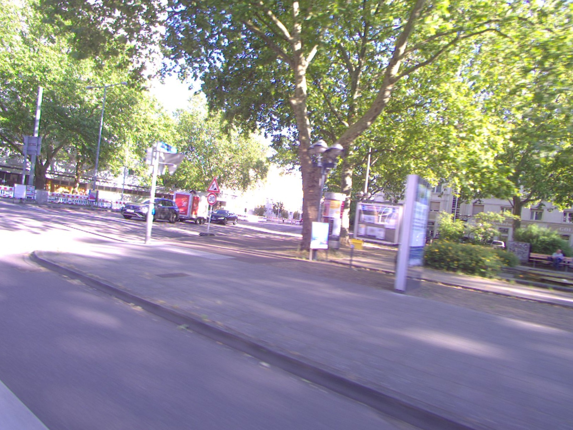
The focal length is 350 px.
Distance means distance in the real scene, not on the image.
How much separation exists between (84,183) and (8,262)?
57406 mm

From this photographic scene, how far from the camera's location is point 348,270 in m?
10.3

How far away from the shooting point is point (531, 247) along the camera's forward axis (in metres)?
21.4

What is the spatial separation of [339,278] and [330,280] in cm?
42

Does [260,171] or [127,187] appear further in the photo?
[127,187]

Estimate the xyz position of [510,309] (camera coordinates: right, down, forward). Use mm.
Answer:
(4494, 1822, 6838)

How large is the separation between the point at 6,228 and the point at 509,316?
13.8 meters

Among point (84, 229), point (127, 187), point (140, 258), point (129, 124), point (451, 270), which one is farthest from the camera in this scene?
point (127, 187)

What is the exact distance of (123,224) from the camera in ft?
62.7

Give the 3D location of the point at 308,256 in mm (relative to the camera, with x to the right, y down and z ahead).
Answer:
(838, 1501, 13098)

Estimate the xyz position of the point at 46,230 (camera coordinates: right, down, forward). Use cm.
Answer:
(-816, 51, 1244)

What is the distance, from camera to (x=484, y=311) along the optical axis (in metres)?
6.32

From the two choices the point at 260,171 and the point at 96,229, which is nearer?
the point at 96,229

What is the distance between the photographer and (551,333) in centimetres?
534

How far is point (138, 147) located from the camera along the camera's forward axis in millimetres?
52853

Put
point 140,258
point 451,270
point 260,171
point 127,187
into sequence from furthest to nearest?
point 127,187, point 260,171, point 451,270, point 140,258

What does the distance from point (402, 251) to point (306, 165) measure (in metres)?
8.09

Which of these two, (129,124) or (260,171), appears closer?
(129,124)

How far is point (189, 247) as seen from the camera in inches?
482

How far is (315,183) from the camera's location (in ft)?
47.1

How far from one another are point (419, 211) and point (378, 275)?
281 centimetres

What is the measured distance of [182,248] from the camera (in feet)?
37.5

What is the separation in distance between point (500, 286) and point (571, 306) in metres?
1.89
